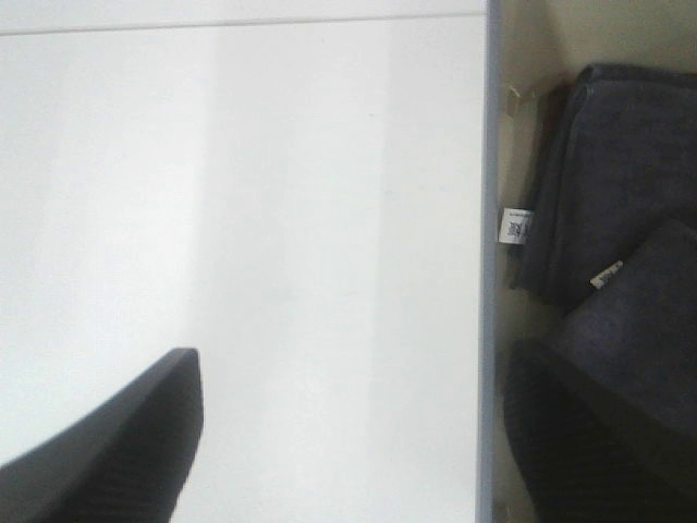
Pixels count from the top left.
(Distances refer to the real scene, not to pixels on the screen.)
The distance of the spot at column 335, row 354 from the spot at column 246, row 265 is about 0.10 meters.
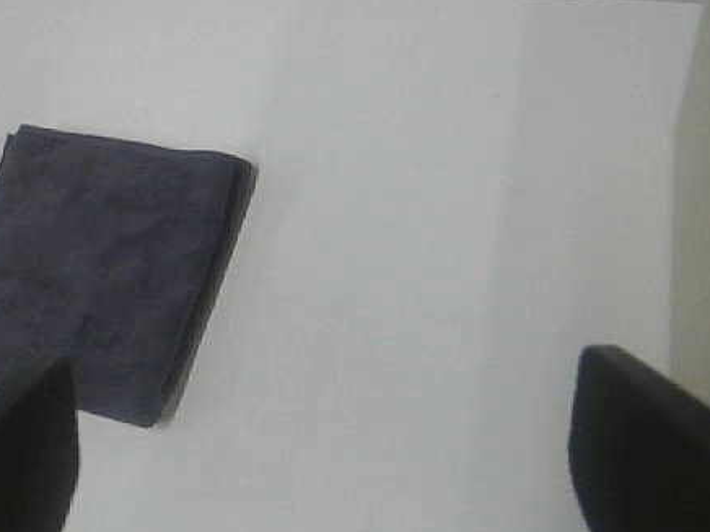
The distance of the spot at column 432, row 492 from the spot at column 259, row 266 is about 0.15 meters.
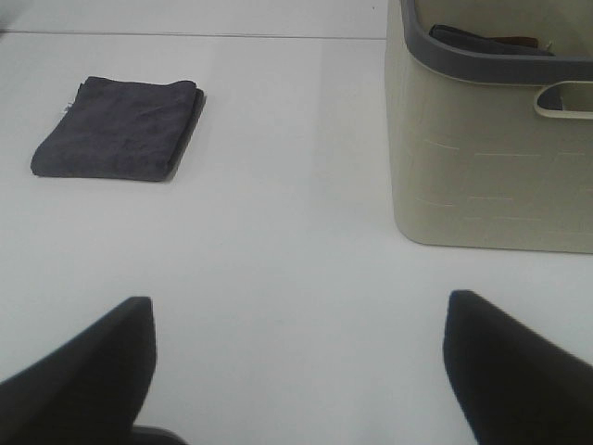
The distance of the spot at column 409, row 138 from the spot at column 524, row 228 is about 0.14 meters.
